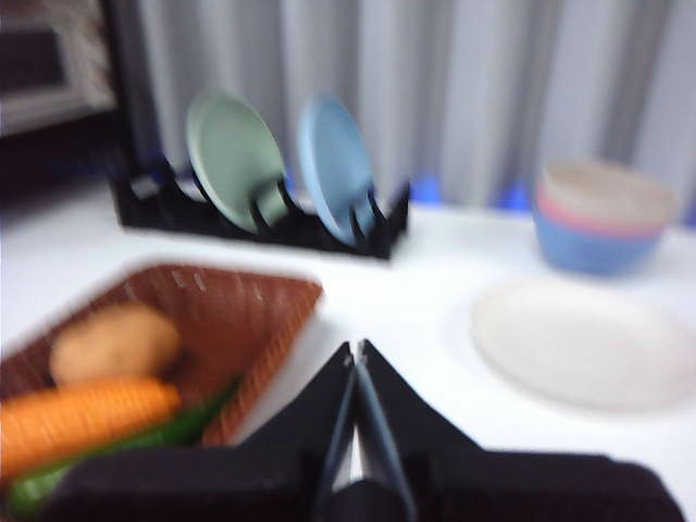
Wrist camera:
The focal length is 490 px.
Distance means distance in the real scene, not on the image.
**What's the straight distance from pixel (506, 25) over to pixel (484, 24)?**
2.9 cm

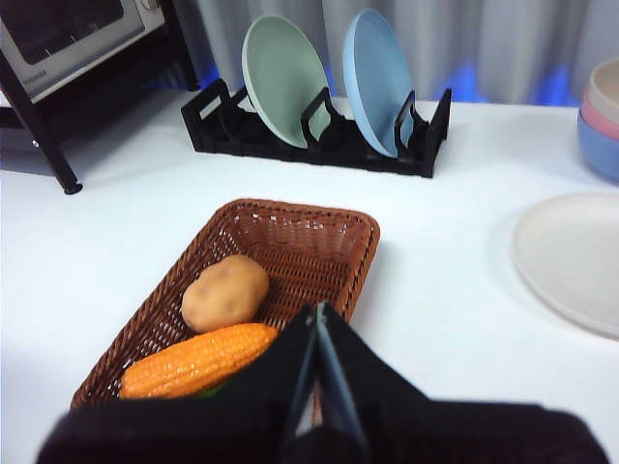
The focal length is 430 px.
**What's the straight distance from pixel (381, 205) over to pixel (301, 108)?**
21.5 cm

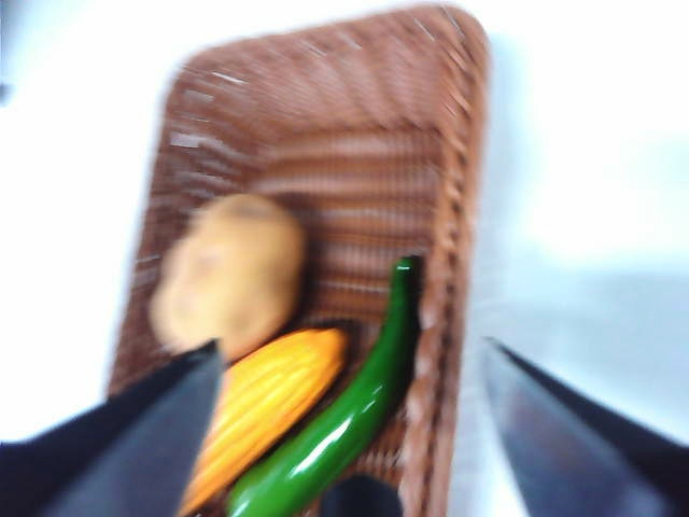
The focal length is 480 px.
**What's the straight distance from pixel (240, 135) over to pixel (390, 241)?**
11.8 cm

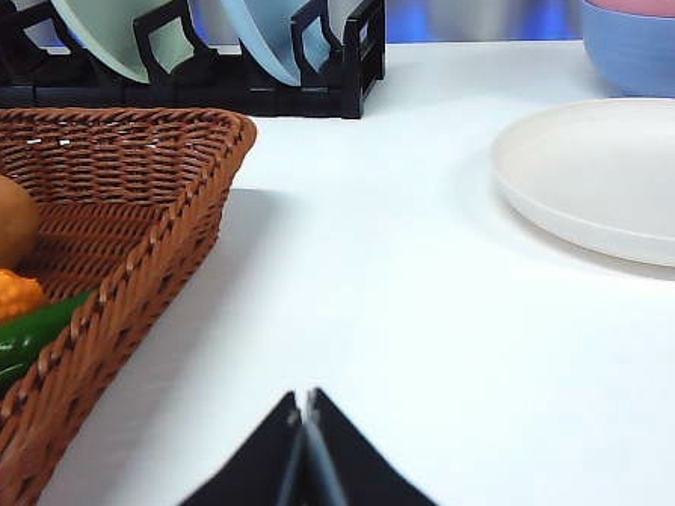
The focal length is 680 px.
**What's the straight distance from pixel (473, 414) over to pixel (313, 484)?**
17.5 cm

